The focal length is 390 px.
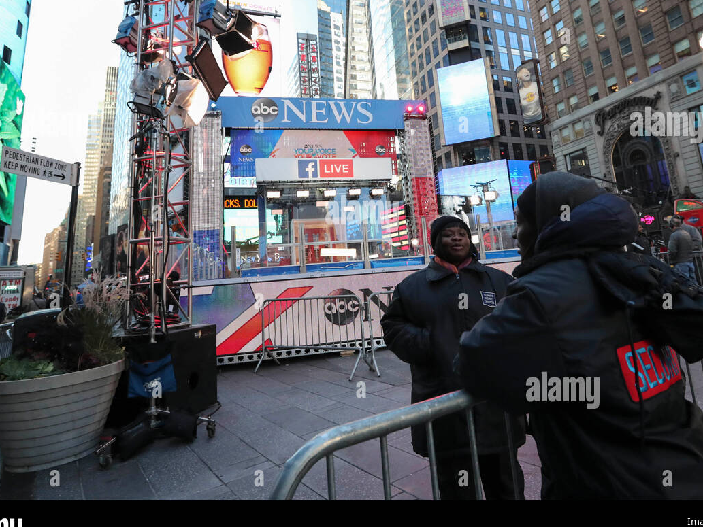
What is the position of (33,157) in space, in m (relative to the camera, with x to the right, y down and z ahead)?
(-3.93, -1.33, 4.89)

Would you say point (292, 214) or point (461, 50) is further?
point (461, 50)

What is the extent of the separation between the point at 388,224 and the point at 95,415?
9362 mm

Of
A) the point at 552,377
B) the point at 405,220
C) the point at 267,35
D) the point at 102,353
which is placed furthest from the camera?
the point at 267,35

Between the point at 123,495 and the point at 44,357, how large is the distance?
175 cm

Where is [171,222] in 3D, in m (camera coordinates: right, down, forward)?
(-2.92, -0.69, 6.40)

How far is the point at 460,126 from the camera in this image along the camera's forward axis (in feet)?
168

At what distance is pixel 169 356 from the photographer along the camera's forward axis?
487 cm

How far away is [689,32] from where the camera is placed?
29.5m

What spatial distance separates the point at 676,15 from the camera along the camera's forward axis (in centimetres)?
3049

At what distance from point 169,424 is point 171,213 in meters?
3.19

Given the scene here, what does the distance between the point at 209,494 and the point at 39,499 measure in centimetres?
142

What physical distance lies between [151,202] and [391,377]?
4561mm

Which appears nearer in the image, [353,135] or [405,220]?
[405,220]

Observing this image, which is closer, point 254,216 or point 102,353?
point 102,353

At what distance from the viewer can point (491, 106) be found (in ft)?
169

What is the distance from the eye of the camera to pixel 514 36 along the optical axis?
199ft

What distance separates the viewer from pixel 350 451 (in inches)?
152

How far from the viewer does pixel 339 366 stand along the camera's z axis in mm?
7838

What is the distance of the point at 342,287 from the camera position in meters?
9.46

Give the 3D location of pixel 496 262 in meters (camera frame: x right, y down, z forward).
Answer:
(4.14, -0.06, 11.01)

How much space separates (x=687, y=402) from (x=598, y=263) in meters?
0.69

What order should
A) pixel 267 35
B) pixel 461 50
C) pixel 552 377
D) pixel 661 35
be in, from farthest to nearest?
pixel 461 50, pixel 661 35, pixel 267 35, pixel 552 377
